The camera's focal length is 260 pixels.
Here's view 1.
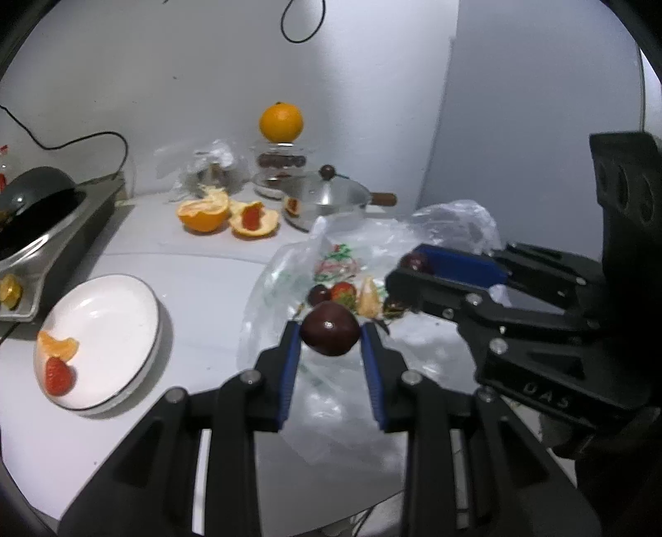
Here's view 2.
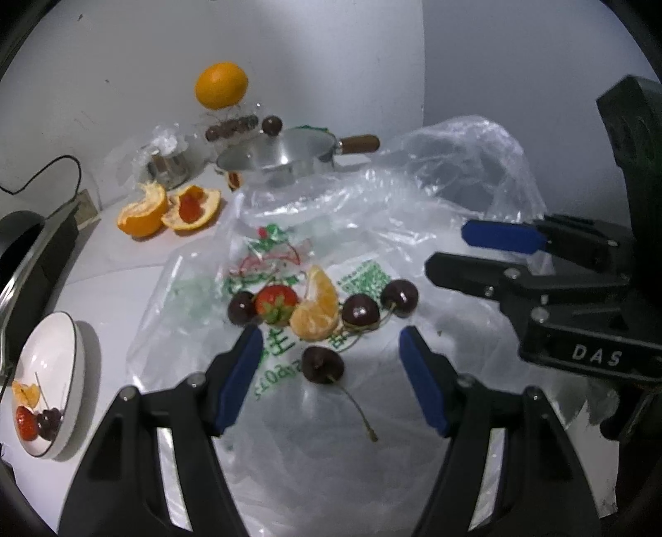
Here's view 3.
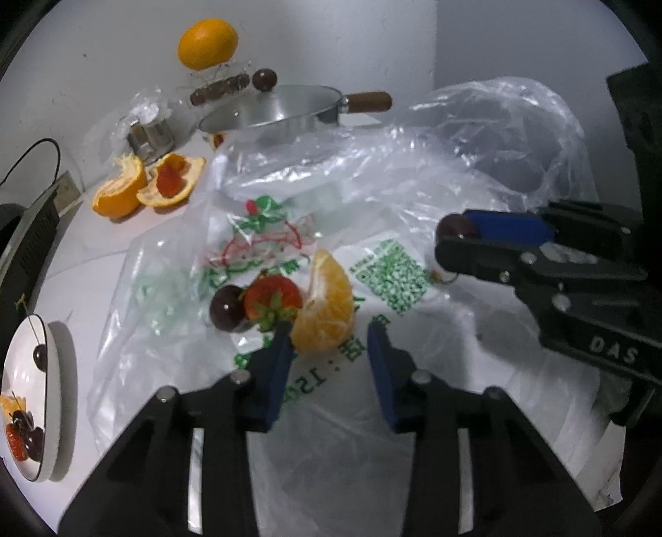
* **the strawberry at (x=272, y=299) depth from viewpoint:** 129 mm
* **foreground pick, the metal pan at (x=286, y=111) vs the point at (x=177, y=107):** the metal pan at (x=286, y=111)
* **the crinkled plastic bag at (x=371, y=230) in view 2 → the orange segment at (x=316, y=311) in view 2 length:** 93 mm
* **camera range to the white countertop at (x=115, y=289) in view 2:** 233 mm
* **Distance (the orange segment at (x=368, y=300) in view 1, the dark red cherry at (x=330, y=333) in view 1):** 179 mm
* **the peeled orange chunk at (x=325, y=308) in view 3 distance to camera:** 126 mm
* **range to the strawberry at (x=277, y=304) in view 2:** 176 mm
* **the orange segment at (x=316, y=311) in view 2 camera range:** 173 mm
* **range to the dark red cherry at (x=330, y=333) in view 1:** 111 mm
